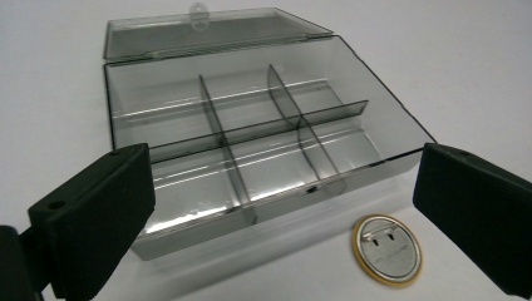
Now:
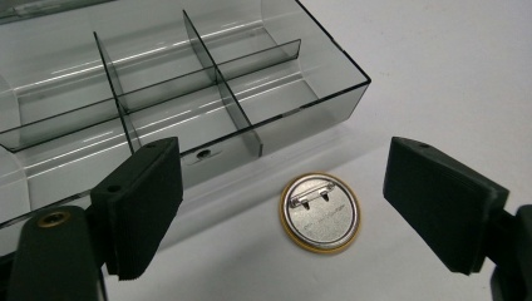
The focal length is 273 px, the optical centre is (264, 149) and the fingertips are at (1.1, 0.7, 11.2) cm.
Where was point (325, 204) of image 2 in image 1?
[392, 243]
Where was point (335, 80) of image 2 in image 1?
[400, 138]
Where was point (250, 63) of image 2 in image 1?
[324, 115]
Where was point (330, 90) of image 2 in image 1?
[396, 147]
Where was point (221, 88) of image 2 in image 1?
[301, 134]
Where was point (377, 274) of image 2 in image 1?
out of view
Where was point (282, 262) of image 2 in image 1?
[358, 291]
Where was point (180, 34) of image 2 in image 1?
[257, 81]
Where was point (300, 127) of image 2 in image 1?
[370, 176]
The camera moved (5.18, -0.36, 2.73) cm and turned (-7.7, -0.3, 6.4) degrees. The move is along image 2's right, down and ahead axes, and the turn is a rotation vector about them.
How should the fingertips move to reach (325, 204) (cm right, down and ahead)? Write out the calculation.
Same point in image 1: (392, 243)
Lens distortion: small
With the camera's turn undone = (392, 243) rotated by (7.7, 0.3, -6.4) degrees = (397, 190)
Parallax in x = 397 - 325 = 72 px
Pixels from centre = 397 - 264 = 133 px
Depth = (focal length · move right - pixels from centre · move ahead) / parallax = (273 · 5.18 - 133 · 2.73) / 72 = (1414.14 - 363.09) / 72 = 1051.05 / 72 = 14.6 cm
Right of the camera = (x - centre x) · depth / focal length = (325 - 264) · 14.6 / 273 = 3.3 cm
Down from the camera = (y - centre y) · depth / focal length = (204 - 149) · 14.6 / 273 = 2.9 cm
Offset = (right, down, depth) - fingertips = (3.3, 2.9, 14.6) - (1.1, 0.7, 11.2) = (2.2, 2.2, 3.4) cm
Between the fingers? no
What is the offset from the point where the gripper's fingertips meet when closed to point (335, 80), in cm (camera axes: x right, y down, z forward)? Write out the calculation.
Same point in image 1: (400, 138)
Lens distortion: small
With the camera's turn undone = (400, 138) rotated by (7.7, 0.3, -6.4) degrees = (400, 85)
Parallax in x = 400 - 335 = 65 px
Pixels from centre = 400 - 264 = 136 px
Depth = (focal length · move right - pixels from centre · move ahead) / parallax = (273 · 5.18 - 136 · 2.73) / 65 = (1414.14 - 371.28) / 65 = 1042.86 / 65 = 16.0 cm
Right of the camera = (x - centre x) · depth / focal length = (335 - 264) · 16.0 / 273 = 4.2 cm
Down from the camera = (y - centre y) · depth / focal length = (80 - 149) · 16.0 / 273 = -4.0 cm
Offset = (right, down, depth) - fingertips = (4.2, -4.0, 16.0) - (1.1, 0.7, 11.2) = (3.1, -4.7, 4.8) cm
Between the fingers? no
